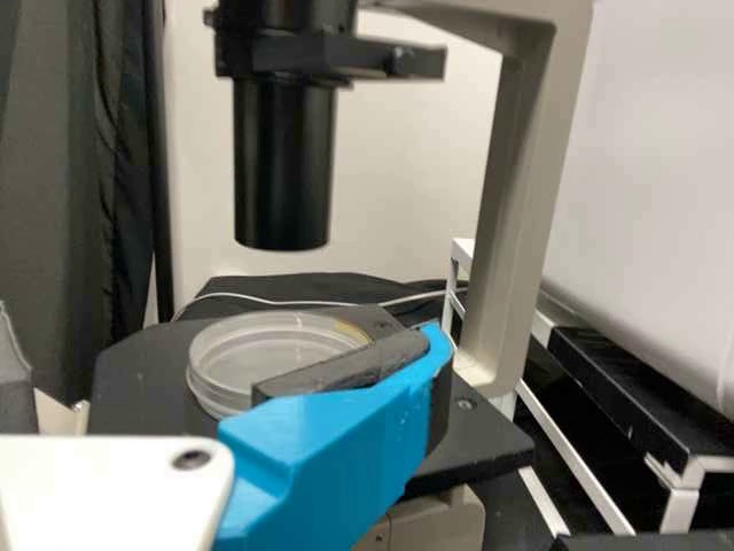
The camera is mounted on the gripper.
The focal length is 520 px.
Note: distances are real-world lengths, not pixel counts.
<question>Between point <674, 277> and point <374, 193>, how far is it?</question>
<answer>77.5 centimeters</answer>
<question>What's nearer the camera in this picture, point <677, 157> or point <282, 144>?</question>
<answer>point <282, 144></answer>
<question>Measure how far point <444, 233> and point <580, 127> are from each other.</question>
<answer>69.2 centimeters</answer>
<question>Estimate the depth separation of point <580, 127> relative to point <674, 277>.</question>
<answer>9.9 centimeters</answer>
<question>Quick one: depth of point <164, 160>?</question>
<answer>93.5 centimeters</answer>
<question>Estimate depth: point <374, 193>.</question>
<answer>104.1 centimeters</answer>
<question>what is distance of point <444, 233> to the camera</question>
<answer>108.9 centimeters</answer>
